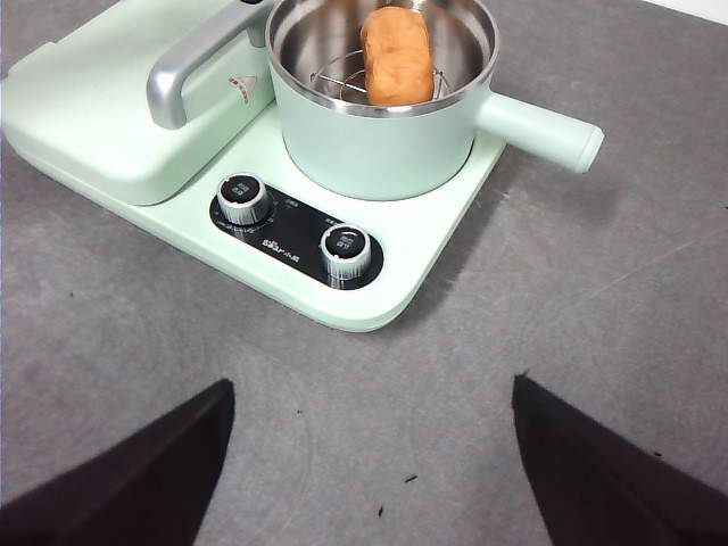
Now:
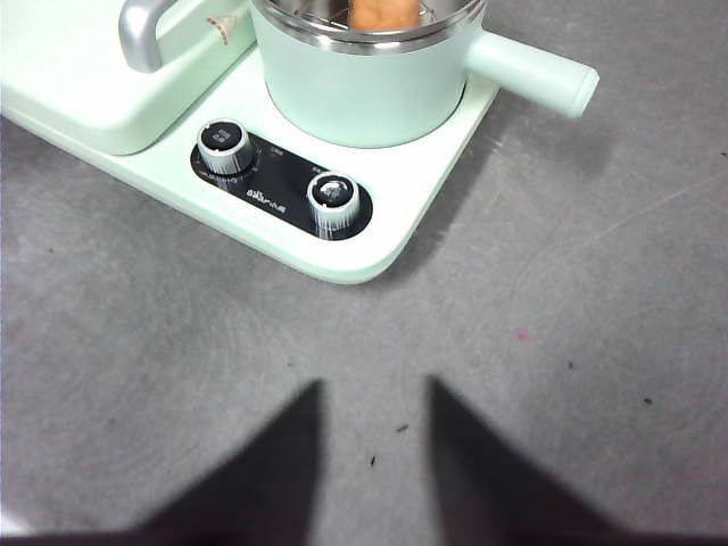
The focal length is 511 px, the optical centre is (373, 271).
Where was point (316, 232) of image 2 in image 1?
[328, 281]
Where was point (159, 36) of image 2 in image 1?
[185, 95]
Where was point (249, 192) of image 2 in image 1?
[265, 242]
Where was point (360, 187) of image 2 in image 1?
[371, 238]
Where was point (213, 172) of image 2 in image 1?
[231, 222]
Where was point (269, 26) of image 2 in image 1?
[287, 89]
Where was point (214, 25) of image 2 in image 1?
[236, 85]
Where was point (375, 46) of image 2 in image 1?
[389, 109]
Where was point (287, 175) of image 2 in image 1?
[301, 226]
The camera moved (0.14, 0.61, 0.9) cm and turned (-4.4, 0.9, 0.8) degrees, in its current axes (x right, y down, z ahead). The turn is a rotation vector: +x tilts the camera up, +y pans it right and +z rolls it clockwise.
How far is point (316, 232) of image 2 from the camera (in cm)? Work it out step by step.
In image 1: (328, 281)
Lens distortion: small
Corrected for the turn = (328, 281) rotated by (4.4, -0.9, -0.8) degrees = (320, 242)
Shift in y = 242 − 232 = 10 px
Pixels from centre = 242 − 271 = -29 px
Depth = (focal length × move down − pixels from centre × move ahead) ÷ shift = (511 × 0.61 − (-29) × 0.9) ÷ 10 = (311.71 − (-26.1)) ÷ 10 = 337.81 ÷ 10 = 33.8 cm
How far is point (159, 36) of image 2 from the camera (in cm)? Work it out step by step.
In image 1: (185, 95)
Lens distortion: small
Corrected for the turn = (185, 95) rotated by (4.4, -0.9, -0.8) degrees = (167, 51)
Shift in y = 51 − 36 = 15 px
Pixels from centre = 51 − 271 = -220 px
Depth = (focal length × move down − pixels from centre × move ahead) ÷ shift = (511 × 0.61 − (-220) × 0.9) ÷ 15 = (311.71 − (-198)) ÷ 15 = 509.71 ÷ 15 = 34.0 cm
